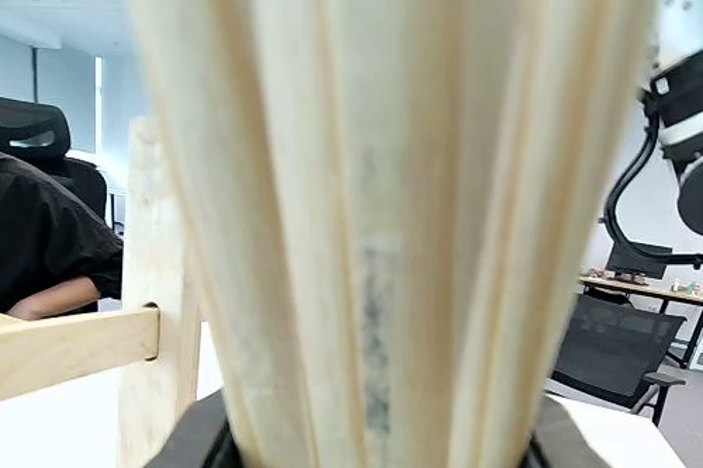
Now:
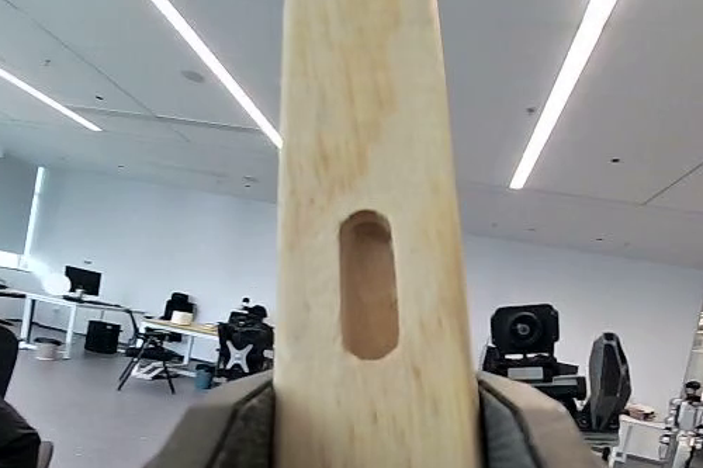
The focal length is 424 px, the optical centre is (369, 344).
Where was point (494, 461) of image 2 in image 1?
on the gripper
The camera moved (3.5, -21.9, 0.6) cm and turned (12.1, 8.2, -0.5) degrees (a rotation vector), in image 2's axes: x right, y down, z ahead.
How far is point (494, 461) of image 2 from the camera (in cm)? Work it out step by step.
In image 1: it moves with the camera, so can't triangulate
Estimated depth ≈ 7.7 cm
